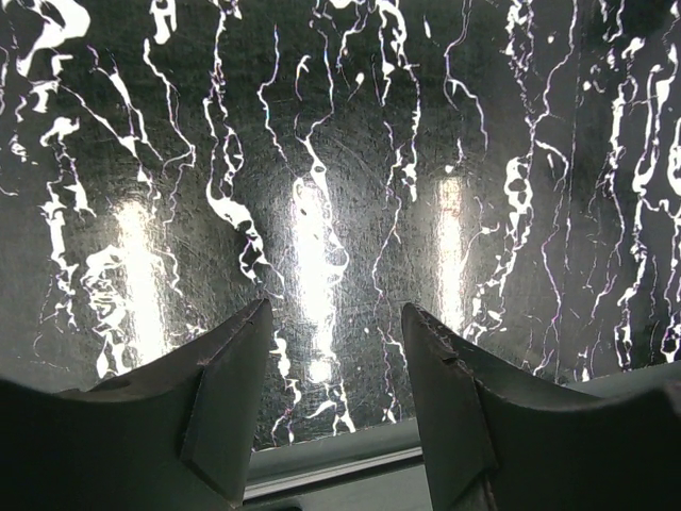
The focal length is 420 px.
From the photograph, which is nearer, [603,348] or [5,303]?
[5,303]

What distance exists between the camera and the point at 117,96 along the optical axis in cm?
23.7

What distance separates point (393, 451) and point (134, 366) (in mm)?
210

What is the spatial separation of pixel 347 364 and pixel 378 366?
25 millimetres

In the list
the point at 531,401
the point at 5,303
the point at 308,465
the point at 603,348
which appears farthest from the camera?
the point at 603,348

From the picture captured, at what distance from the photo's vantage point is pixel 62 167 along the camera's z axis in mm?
235

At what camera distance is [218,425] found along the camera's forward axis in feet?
0.30

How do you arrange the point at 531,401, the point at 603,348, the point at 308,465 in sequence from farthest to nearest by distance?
1. the point at 603,348
2. the point at 308,465
3. the point at 531,401

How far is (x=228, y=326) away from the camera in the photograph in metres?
0.12

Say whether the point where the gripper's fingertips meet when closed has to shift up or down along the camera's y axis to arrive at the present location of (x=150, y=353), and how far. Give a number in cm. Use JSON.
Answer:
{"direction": "down", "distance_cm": 4.2}

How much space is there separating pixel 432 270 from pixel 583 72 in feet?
0.64

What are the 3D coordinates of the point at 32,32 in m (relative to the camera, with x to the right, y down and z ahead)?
(-0.166, -0.122, 0.221)

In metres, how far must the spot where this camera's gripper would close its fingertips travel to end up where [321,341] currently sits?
0.15

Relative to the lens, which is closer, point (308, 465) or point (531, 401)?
point (531, 401)

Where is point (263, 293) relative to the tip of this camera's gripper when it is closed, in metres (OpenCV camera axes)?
(-0.051, 0.004, 0.132)

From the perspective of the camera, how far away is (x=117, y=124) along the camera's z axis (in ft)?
0.79

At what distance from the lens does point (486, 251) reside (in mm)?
325

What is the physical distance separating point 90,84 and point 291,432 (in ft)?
0.85

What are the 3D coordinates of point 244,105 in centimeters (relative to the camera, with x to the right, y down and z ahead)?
(-6.1, -9.5, 25.7)

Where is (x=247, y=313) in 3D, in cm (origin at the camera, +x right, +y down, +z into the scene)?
(-2.9, 1.7, 12.9)

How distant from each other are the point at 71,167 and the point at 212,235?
3.42 inches

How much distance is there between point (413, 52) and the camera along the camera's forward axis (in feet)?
0.92

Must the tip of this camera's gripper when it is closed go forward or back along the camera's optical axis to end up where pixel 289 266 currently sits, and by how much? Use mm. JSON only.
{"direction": "forward", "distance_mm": 133}

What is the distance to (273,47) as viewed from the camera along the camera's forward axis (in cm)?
25.6

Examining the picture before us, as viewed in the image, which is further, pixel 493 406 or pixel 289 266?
pixel 289 266

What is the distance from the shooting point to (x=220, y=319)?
10.87 inches
